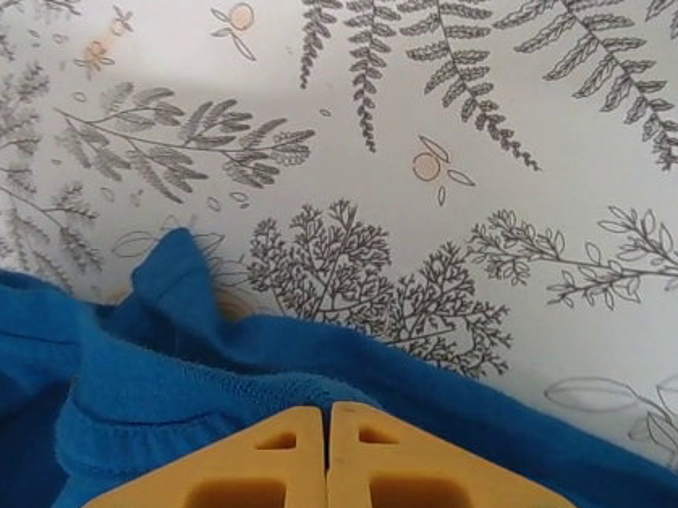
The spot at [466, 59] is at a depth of one hundred fifty-seven millimetres.
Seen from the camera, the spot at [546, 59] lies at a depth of one hundred forty-eight millimetres.
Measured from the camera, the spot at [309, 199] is one hundred eighty-four millimetres away.
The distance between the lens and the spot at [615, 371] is one hundred fifty-two millimetres.
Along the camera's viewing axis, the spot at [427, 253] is one hundred seventy millimetres out.
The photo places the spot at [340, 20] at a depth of one hundred seventy-one millimetres.
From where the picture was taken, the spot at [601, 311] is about one hundred fifty-one millimetres away.
